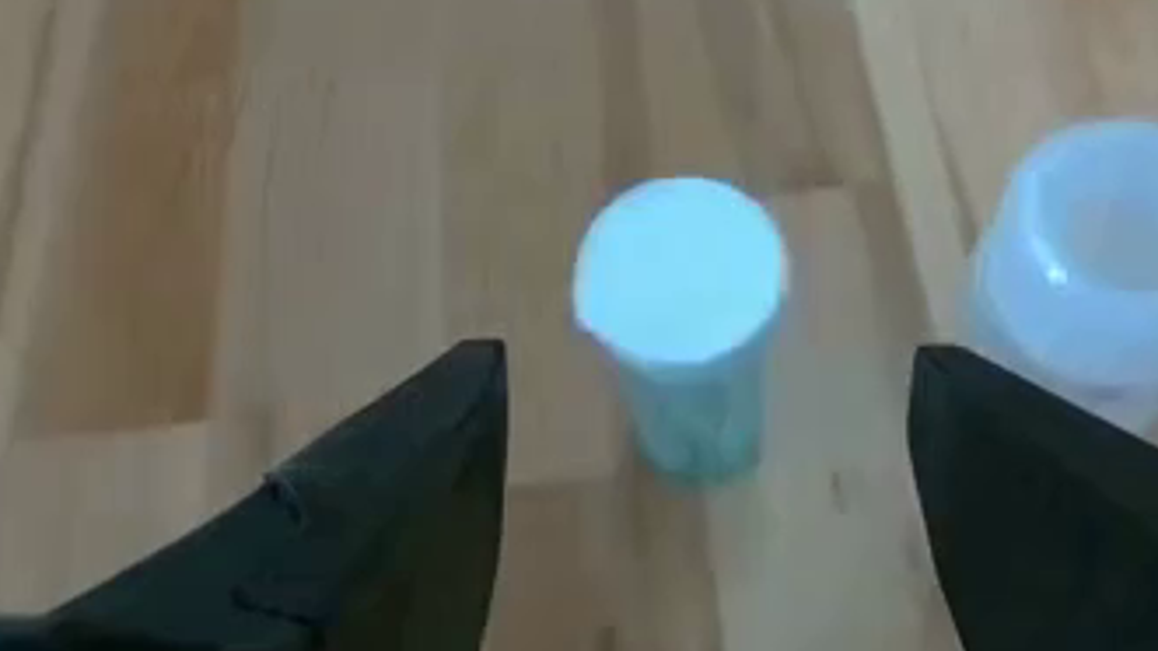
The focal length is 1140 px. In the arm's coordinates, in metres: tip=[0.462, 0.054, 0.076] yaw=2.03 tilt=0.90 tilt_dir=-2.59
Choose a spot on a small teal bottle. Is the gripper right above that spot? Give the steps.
Small teal bottle: pixel (680, 323)
Spot straight below the gripper: (755, 594)
Error right in the picture: about -0.006 m
Error up in the picture: about 0.020 m
Picture right, in the arm's axes = (cos(yaw), sin(yaw)) = (cos(2.03), sin(2.03)) = (-0.443, 0.896)
Picture up, in the arm's axes = (-sin(yaw), cos(yaw)) = (-0.896, -0.443)
Move = error right * picture right + error up * picture up = -0.006 * (-0.443, 0.896) + 0.020 * (-0.896, -0.443) = (-0.015, -0.014) m
Target = tip + move = (0.462, 0.054) + (-0.015, -0.014) = (0.447, 0.040) m
Distance to move = sqrt((-0.015)^2 + (-0.014)^2) = 0.021 m
Lined up (within 0.02 m)? 0.021 >= 0.02, so no
